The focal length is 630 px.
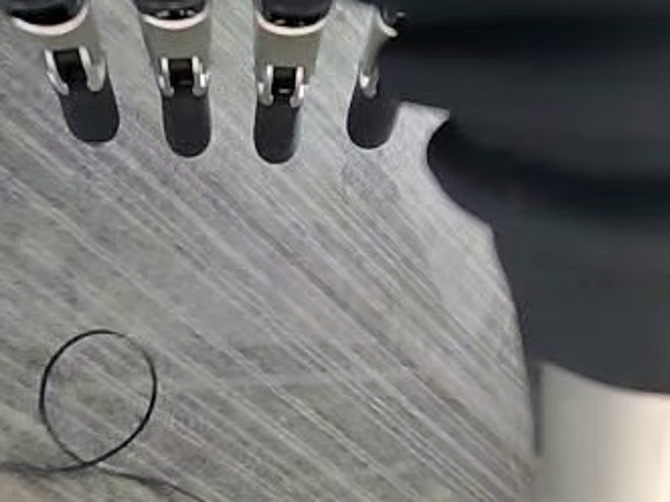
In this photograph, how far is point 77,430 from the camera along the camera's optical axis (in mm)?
541

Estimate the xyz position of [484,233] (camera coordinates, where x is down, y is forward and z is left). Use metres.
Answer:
(-0.023, 0.892, -0.204)

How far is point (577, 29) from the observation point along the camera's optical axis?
0.050 metres

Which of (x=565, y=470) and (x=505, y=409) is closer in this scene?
(x=565, y=470)

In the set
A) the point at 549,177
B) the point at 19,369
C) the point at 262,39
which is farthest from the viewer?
the point at 19,369

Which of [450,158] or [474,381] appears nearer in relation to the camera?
[450,158]

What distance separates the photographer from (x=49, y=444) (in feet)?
1.726

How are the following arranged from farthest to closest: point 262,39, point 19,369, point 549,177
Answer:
1. point 19,369
2. point 262,39
3. point 549,177

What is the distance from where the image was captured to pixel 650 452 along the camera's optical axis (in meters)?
0.062

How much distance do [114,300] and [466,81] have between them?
1.839 feet

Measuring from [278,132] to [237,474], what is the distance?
0.520 meters

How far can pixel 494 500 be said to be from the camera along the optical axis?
0.857 meters

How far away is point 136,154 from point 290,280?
0.695ft

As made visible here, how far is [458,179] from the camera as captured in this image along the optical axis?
6.7 cm

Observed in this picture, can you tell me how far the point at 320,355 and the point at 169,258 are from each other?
0.209 meters

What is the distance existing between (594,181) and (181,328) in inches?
23.19

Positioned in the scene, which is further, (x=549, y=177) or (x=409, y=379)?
(x=409, y=379)

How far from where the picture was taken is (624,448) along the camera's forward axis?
0.208ft

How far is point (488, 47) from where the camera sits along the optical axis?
0.186 ft

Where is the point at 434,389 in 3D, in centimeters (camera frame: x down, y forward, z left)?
(17.6, 80.8, -12.4)

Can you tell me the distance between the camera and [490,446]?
0.864 m

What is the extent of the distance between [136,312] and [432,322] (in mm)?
389

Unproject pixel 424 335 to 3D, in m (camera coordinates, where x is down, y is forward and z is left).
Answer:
(0.107, 0.807, -0.111)
